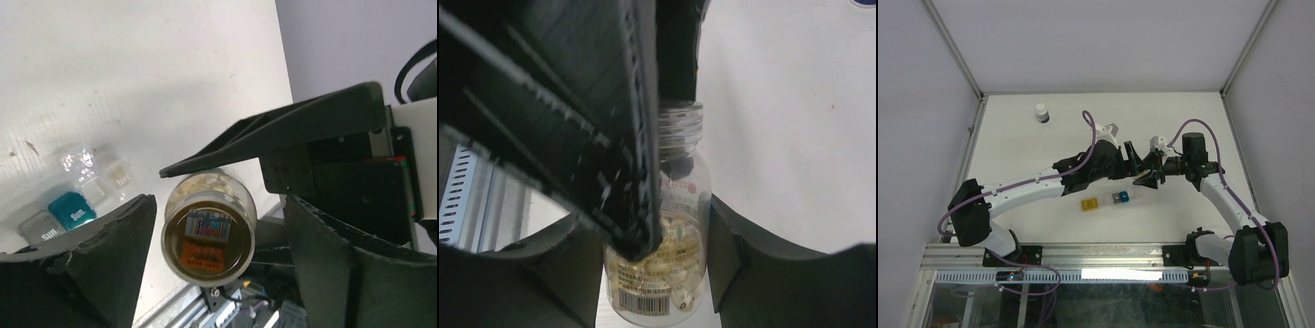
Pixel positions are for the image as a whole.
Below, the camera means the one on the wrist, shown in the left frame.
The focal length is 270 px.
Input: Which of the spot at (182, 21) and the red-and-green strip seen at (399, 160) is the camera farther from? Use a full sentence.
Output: Of the spot at (182, 21) and the red-and-green strip seen at (399, 160), the one farther from the camera is the spot at (182, 21).
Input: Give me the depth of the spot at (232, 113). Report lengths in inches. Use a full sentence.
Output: The camera is separated from the spot at (232, 113) by 17.4 inches.
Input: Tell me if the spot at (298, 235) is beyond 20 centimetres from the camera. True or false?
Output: false
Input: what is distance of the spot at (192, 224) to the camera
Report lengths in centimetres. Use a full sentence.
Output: Seen from the camera, the spot at (192, 224) lies at a depth of 11.3 centimetres.
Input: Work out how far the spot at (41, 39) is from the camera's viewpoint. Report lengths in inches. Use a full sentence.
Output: The camera sees the spot at (41, 39) at a depth of 9.9 inches.
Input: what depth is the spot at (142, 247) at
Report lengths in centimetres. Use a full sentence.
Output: The distance from the camera to the spot at (142, 247) is 12.4 centimetres.
